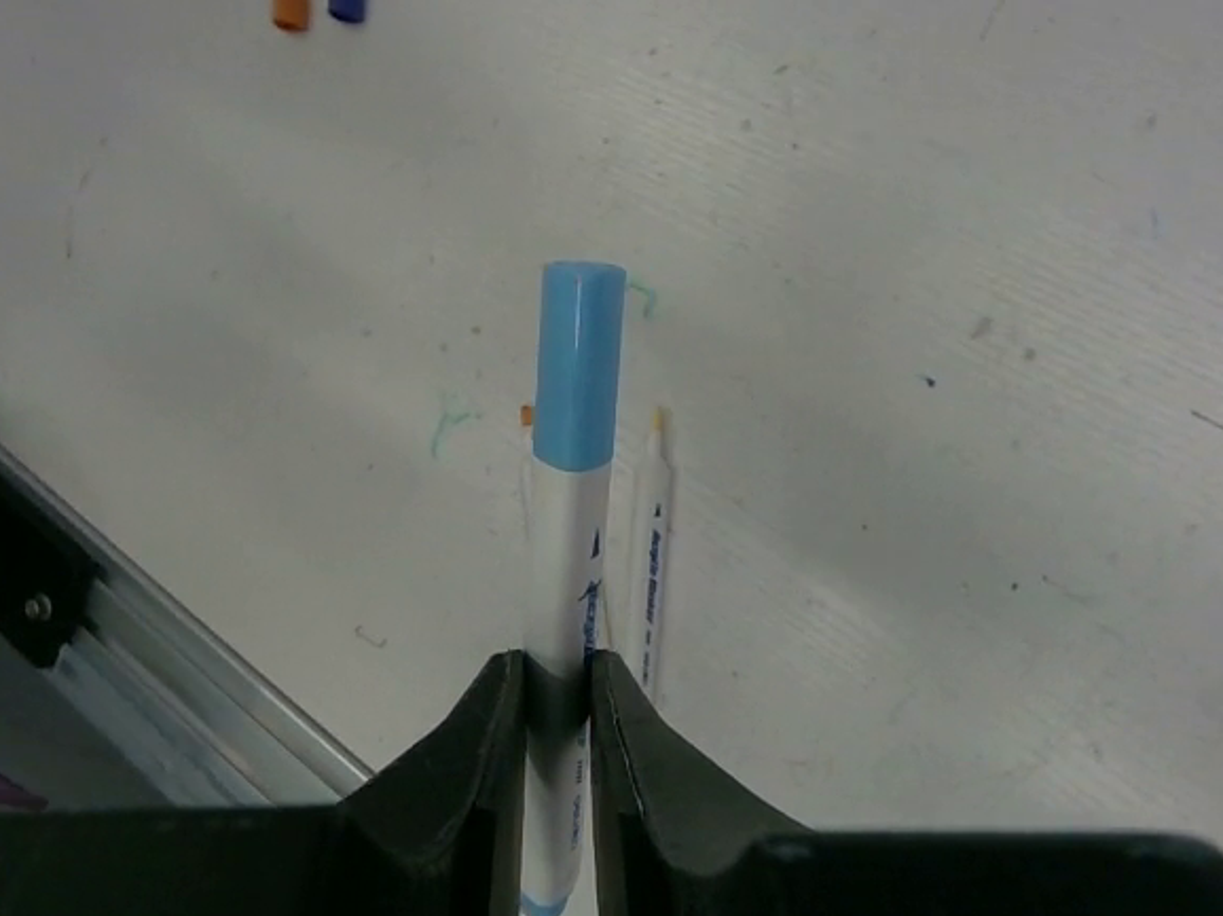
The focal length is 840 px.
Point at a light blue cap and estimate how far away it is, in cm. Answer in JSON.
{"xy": [582, 290], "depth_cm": 11.9}
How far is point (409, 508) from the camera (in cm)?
33.5
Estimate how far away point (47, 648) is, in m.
0.428
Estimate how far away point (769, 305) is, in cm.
26.7
